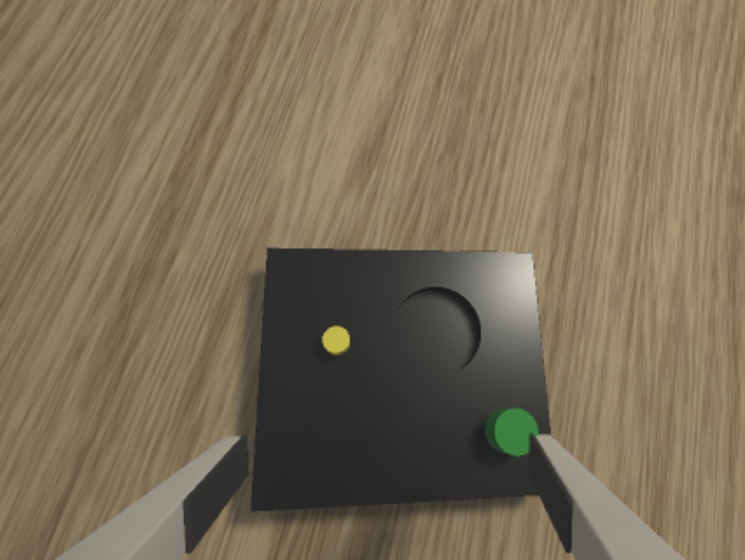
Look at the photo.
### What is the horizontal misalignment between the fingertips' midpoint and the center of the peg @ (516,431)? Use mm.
56

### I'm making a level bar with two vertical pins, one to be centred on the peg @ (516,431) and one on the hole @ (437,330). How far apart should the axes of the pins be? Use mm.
54

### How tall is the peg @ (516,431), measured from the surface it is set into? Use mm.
15

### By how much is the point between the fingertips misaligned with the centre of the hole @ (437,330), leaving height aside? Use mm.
56

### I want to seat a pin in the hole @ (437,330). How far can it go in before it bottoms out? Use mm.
7

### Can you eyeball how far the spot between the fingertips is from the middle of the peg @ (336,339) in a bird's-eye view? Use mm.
48

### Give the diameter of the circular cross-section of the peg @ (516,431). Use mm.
19

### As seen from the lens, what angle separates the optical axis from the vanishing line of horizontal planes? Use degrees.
74

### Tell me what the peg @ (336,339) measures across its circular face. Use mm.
12

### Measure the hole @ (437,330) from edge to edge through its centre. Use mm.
42

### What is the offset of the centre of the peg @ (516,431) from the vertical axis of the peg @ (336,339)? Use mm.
86

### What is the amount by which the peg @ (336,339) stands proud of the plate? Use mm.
9

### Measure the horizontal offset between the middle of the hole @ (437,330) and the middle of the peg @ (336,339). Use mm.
47

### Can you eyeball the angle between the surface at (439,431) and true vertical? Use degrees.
90

